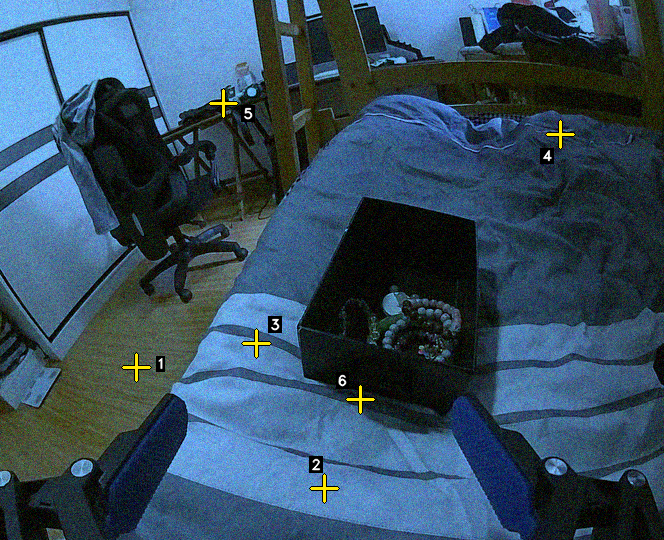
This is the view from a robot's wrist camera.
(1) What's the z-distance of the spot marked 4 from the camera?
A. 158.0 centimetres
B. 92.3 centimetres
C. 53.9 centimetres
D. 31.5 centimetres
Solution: C.
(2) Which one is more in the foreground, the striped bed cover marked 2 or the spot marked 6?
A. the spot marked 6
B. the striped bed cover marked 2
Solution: B.
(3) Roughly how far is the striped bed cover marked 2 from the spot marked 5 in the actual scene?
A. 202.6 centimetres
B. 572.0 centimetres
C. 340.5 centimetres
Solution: A.
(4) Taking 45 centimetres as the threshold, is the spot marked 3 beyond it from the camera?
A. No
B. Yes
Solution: A.
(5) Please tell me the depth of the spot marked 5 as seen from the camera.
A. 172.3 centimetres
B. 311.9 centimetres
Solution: A.
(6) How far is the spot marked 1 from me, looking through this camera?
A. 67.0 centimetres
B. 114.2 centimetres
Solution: B.
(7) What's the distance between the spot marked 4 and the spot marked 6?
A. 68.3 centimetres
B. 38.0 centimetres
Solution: A.
